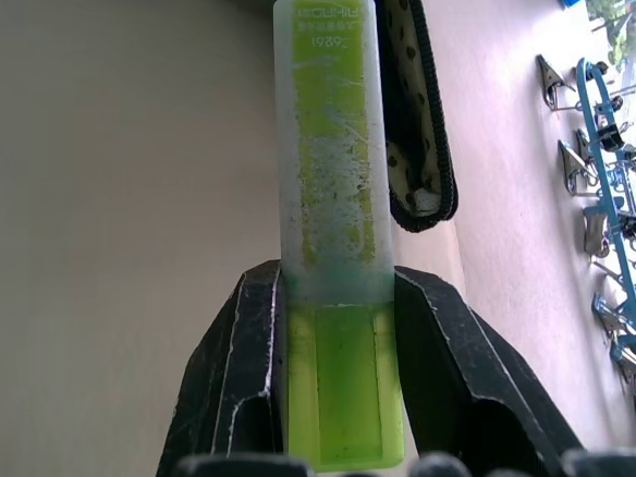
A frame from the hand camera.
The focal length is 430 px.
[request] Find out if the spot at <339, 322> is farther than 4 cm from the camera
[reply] yes
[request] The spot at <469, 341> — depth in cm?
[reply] ~6.7 cm
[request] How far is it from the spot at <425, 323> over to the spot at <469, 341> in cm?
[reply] ~0.9 cm
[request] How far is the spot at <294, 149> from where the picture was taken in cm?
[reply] ~8.9 cm
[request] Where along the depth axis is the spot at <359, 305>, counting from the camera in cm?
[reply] ~8.5 cm
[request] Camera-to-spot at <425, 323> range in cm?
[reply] ~7.4 cm
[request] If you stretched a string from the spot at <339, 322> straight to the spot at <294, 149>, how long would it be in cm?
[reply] ~3.6 cm
